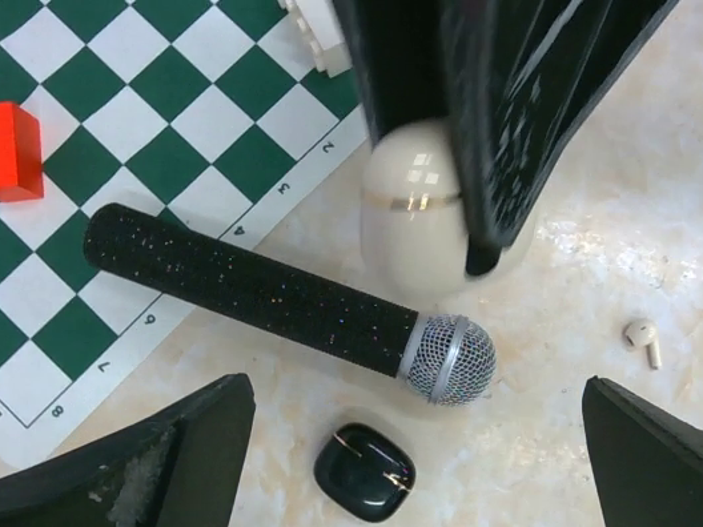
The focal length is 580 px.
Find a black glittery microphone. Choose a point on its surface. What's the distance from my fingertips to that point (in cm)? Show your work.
Where the fingertips would meet: pixel (412, 394), depth ≈ 14.9 cm
Black glittery microphone: pixel (425, 349), depth ≈ 29.6 cm
Ahead = object depth − fingertip depth = 29.6 − 14.9 = 14.7 cm
Right of the fingertips ≈ 0.6 cm
Down from the fingertips ≈ -0.4 cm
Straight-line distance = √(ahead² + right² + down²) = √(14.7² + 0.6² + (-0.4)²) = 14.7 cm
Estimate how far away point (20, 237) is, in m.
0.342
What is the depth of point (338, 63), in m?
0.345
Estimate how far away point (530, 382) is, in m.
0.343
